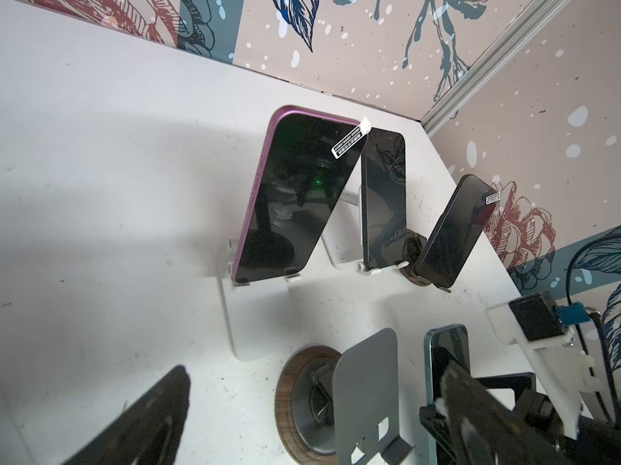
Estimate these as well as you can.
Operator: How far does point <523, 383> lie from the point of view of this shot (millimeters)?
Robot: 253 mm
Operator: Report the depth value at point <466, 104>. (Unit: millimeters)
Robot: 680 mm
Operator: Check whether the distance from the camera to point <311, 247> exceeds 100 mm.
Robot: yes
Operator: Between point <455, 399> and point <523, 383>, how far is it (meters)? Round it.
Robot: 0.24 m
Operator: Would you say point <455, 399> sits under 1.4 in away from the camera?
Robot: no
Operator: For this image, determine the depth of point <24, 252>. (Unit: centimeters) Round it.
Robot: 20 cm
